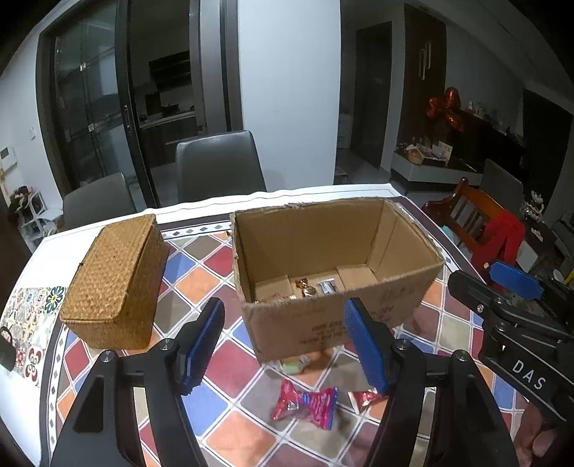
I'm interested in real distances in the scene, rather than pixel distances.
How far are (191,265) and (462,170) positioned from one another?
303.0cm

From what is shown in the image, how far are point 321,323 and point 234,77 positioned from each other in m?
1.274

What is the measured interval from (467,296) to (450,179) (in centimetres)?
282.4

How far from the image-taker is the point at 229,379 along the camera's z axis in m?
0.252

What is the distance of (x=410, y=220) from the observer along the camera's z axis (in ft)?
0.871

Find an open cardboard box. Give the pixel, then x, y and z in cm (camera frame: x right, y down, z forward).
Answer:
(323, 323), at (4.1, 8.3, 21.6)

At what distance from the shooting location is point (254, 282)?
0.368 metres

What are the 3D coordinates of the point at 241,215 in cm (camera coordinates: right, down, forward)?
(-5.5, -3.7, 27.9)

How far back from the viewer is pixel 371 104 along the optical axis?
2445mm

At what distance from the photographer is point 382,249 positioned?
341 millimetres

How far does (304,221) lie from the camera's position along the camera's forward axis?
1.005 feet

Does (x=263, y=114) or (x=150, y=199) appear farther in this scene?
(x=150, y=199)

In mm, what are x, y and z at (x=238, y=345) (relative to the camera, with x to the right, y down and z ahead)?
(-66, 147, 294)

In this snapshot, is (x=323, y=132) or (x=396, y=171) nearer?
(x=323, y=132)

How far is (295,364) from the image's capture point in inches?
10.31

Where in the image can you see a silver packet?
(328, 286)

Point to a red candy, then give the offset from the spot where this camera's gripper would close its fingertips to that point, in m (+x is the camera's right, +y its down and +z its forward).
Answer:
(364, 397), offset (0.101, 0.157, 0.083)

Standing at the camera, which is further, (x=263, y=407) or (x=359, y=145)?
(x=359, y=145)

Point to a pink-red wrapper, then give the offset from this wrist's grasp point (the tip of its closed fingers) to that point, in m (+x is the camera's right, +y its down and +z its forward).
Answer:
[307, 401], offset (0.027, 0.145, 0.075)

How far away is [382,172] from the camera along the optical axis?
2541mm

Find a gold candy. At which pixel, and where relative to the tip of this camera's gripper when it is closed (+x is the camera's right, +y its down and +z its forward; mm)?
(305, 287), offset (35, 37, 228)

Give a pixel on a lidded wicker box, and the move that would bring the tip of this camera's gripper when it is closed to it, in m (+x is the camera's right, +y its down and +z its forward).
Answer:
(115, 280), offset (-0.259, 0.021, 0.132)

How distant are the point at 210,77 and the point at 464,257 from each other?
154.8 centimetres
